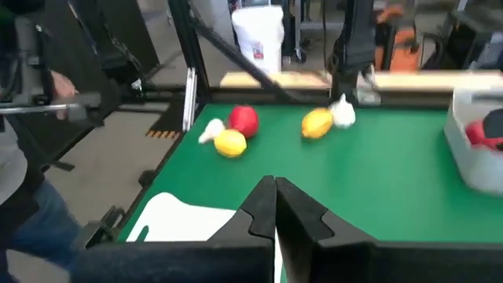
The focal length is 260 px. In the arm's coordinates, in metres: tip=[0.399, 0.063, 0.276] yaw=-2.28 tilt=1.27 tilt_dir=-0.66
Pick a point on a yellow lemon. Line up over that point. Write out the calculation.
Yellow lemon: at (229, 141)
Where the gripper would land: below the picture
Gap right in the picture ≈ -0.091 m
Gap up in the picture ≈ 0.326 m
Picture right, in the arm's axes = (cos(yaw), sin(yaw)) = (cos(-2.28), sin(-2.28)) = (-0.651, -0.759)
Picture up, in the arm's axes = (-sin(yaw), cos(yaw)) = (0.759, -0.651)
Move = gap right · picture right + gap up · picture up = -0.091 · (-0.651, -0.759) + 0.326 · (0.759, -0.651) = (0.307, -0.143) m
Target = tip + move = (0.399, 0.063) + (0.307, -0.143) = (0.706, -0.080) m
Distance to move = √(0.307² + (-0.143)²) = 0.339 m
Lined up already (within 0.02 m)? 0.339 ≥ 0.02, so no
